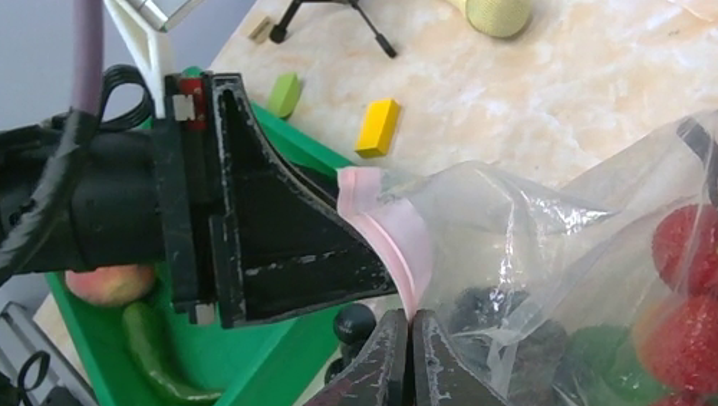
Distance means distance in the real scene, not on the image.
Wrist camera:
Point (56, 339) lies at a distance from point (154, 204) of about 509 mm.
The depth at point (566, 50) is 452 mm.
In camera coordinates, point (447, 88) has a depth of 510 mm.
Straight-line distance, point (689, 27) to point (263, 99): 421 mm.
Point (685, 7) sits 407 mm from the camera.
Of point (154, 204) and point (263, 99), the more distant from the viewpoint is point (263, 99).
